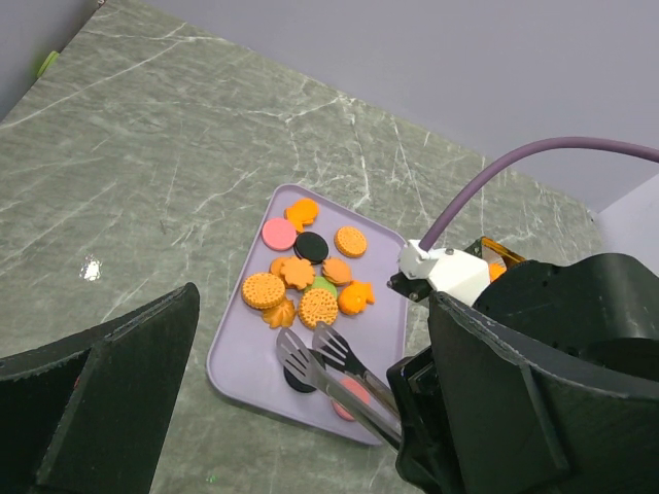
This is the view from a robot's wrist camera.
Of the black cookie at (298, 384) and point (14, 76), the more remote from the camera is point (14, 76).
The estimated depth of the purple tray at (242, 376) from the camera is 40.8 centimeters.
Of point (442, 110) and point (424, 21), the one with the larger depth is point (442, 110).
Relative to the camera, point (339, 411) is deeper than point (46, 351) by 33.8 centimeters.
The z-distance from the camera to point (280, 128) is 64.7 centimeters.
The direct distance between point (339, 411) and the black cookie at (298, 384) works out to 5.3 centimeters.
